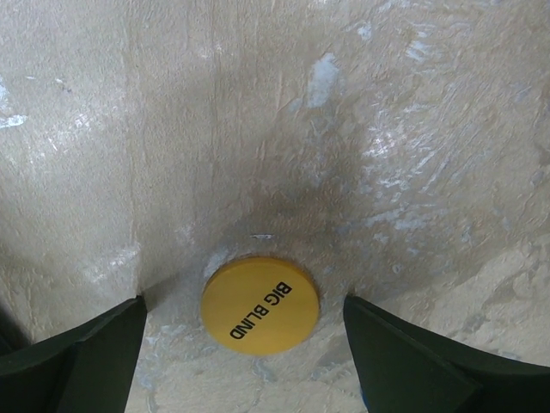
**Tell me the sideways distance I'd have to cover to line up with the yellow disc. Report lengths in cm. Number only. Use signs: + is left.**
-0.6

